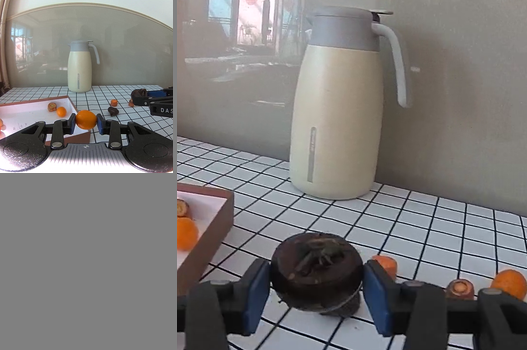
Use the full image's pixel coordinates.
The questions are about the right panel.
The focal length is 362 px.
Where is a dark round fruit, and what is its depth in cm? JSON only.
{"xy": [317, 274], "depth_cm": 13.6}
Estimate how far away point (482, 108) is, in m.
0.52
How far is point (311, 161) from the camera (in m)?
0.50
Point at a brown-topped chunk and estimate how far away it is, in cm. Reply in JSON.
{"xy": [460, 288], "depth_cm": 30.6}
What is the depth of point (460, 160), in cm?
55.5
